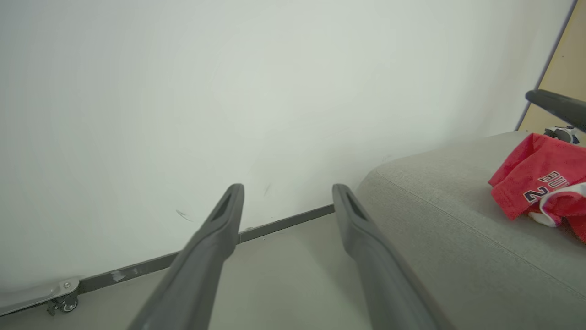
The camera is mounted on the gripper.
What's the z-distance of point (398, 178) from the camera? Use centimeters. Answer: 55.1
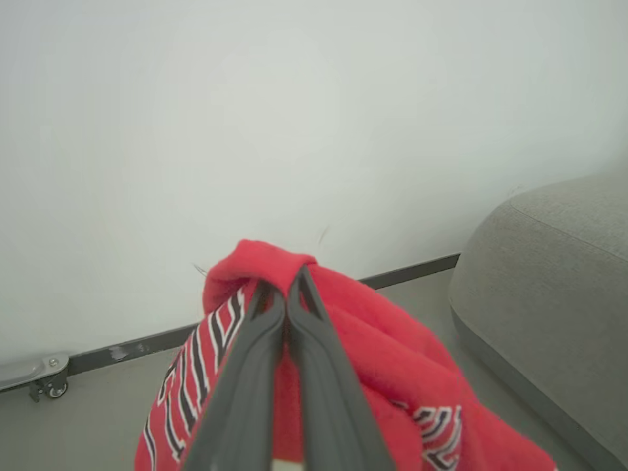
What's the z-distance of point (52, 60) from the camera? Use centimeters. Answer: 40.4
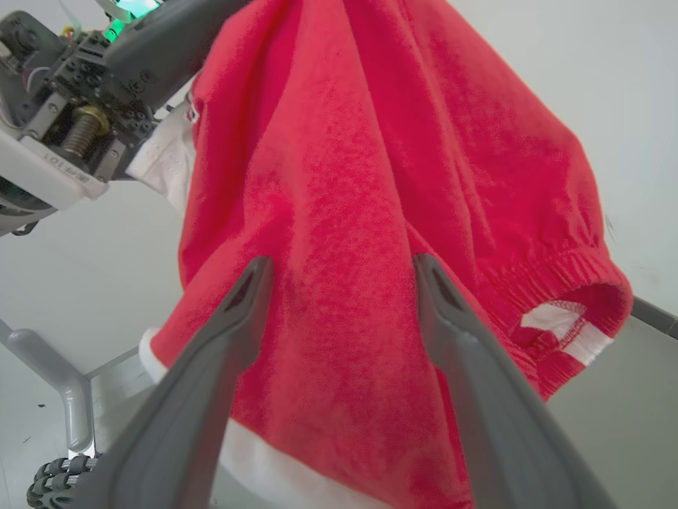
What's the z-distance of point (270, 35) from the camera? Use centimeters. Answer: 13.3
